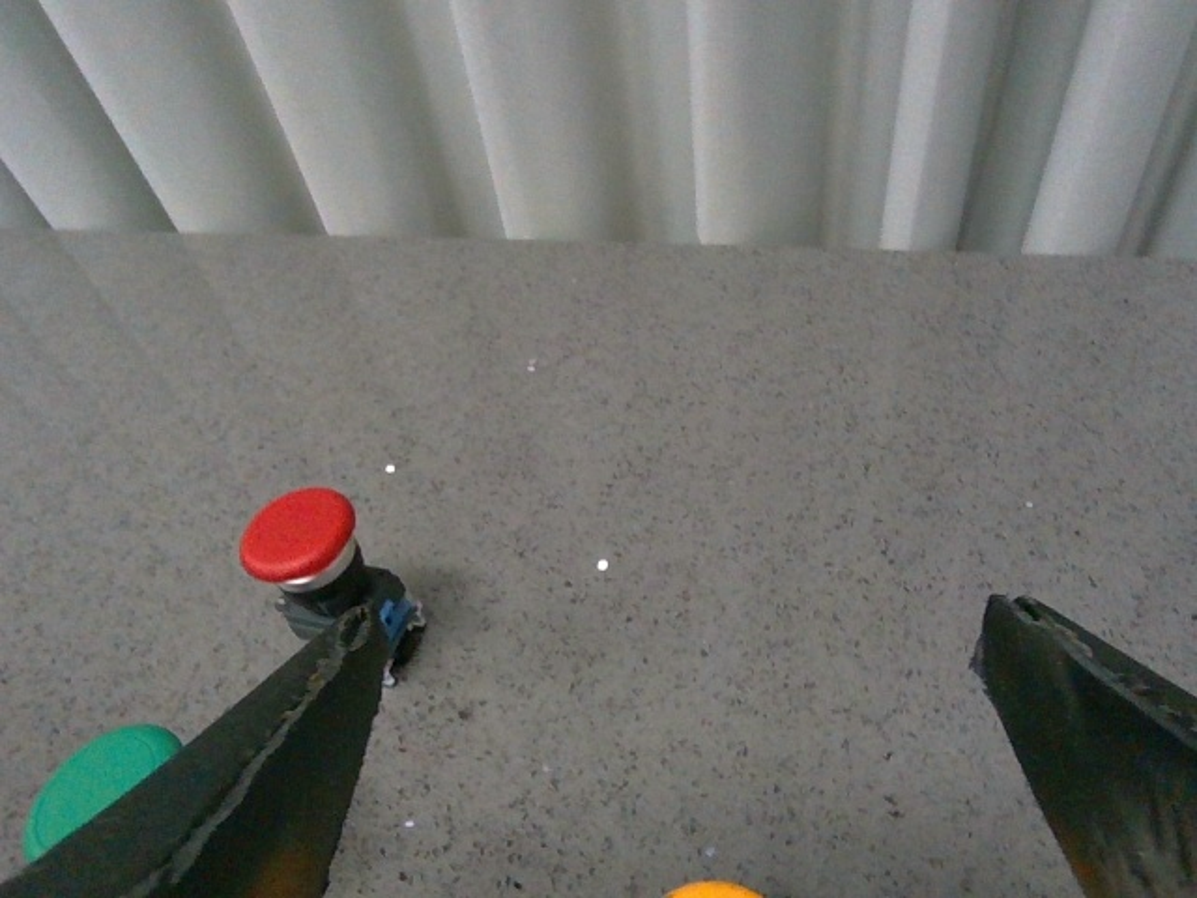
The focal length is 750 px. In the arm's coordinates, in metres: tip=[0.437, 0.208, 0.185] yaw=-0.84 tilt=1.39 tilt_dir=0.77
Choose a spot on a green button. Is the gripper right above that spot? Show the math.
Green button: pixel (115, 762)
Spot straight below the gripper: below the image
Offset right in the image ≈ -0.148 m
Offset up in the image ≈ 0.029 m
Image right, in the arm's axes = (cos(yaw), sin(yaw)) = (cos(-0.84), sin(-0.84)) = (0.667, -0.745)
Image up, in the arm's axes = (-sin(yaw), cos(yaw)) = (0.745, 0.667)
Move = offset right · image right + offset up · image up = -0.148 · (0.667, -0.745) + 0.029 · (0.745, 0.667) = (-0.077, 0.130) m
New position = tip + move = (0.437, 0.208) + (-0.077, 0.130) = (0.360, 0.338) m
Length of the move = √((-0.077)² + 0.130²) = 0.151 m
Lined up (within 0.02 m)? 0.151 ≥ 0.02, so no
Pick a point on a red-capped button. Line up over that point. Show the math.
Red-capped button: pixel (302, 532)
Spot straight below the gripper: below the image
Offset right in the image ≈ -0.121 m
Offset up in the image ≈ 0.106 m
Image right, in the arm's axes = (cos(yaw), sin(yaw)) = (cos(-0.84), sin(-0.84)) = (0.667, -0.745)
Image up, in the arm's axes = (-sin(yaw), cos(yaw)) = (0.745, 0.667)
Move = offset right · image right + offset up · image up = -0.121 · (0.667, -0.745) + 0.106 · (0.745, 0.667) = (-0.002, 0.161) m
New position = tip + move = (0.437, 0.208) + (-0.002, 0.161) = (0.435, 0.369) m
Length of the move = √((-0.002)² + 0.161²) = 0.161 m
Lined up before the move (within 0.02 m)? 0.161 ≥ 0.02, so no
